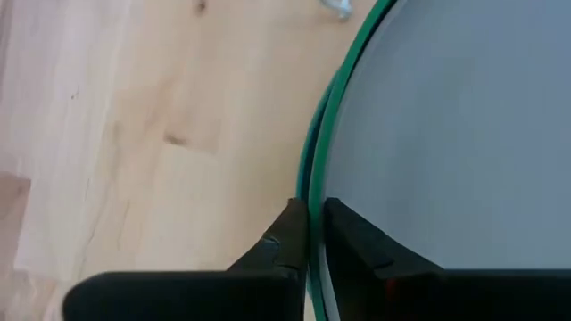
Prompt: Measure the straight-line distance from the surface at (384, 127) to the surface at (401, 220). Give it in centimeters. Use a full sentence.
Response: As the crow flies, the surface at (384, 127) to the surface at (401, 220) is 4.1 cm.

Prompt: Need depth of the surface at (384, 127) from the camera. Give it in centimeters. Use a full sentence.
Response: In camera coordinates, the surface at (384, 127) has a depth of 11.9 cm.

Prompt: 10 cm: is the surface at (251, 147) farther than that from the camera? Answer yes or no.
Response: yes

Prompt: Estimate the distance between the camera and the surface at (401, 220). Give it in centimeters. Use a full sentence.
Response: Along the camera's viewing axis, the surface at (401, 220) is 12.4 cm out.

